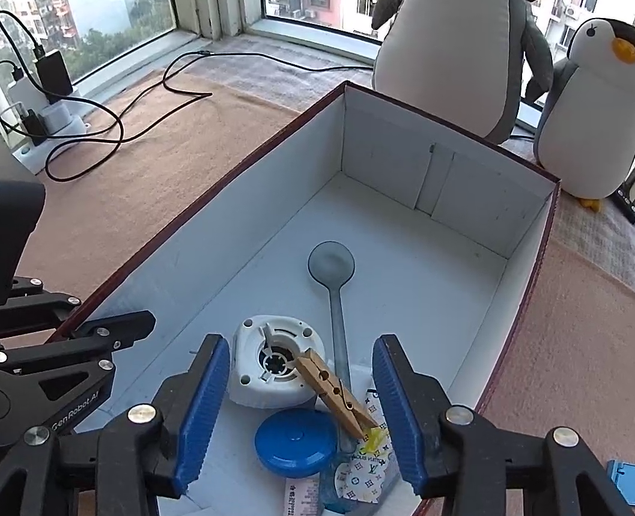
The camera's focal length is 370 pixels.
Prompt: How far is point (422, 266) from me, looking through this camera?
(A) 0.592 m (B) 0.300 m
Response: B

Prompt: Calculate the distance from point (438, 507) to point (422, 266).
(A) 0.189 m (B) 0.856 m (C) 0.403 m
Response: A

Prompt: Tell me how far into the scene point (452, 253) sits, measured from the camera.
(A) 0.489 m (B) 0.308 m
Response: B

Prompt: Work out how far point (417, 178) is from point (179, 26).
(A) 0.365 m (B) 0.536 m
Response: B

